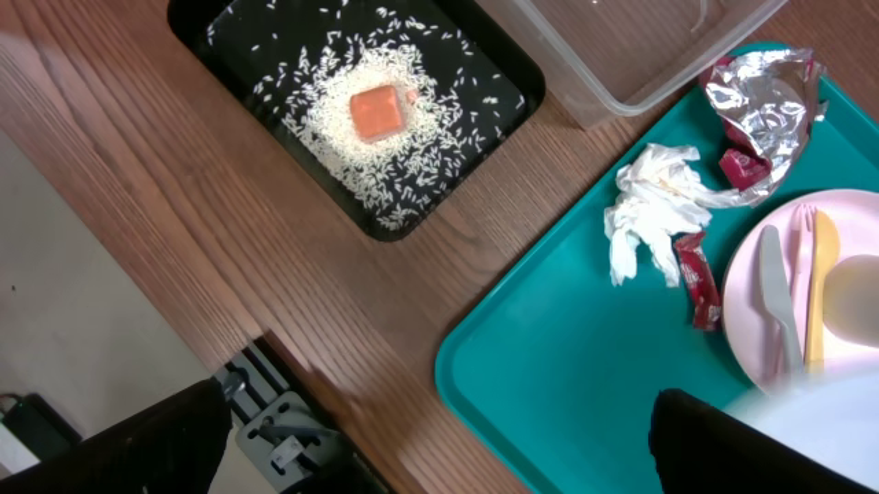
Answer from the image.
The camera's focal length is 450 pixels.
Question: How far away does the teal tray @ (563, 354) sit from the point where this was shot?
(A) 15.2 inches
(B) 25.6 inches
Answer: A

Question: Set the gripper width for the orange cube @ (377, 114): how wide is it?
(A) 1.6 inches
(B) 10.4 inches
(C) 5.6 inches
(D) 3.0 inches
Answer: A

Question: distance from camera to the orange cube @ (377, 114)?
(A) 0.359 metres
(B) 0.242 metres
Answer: A

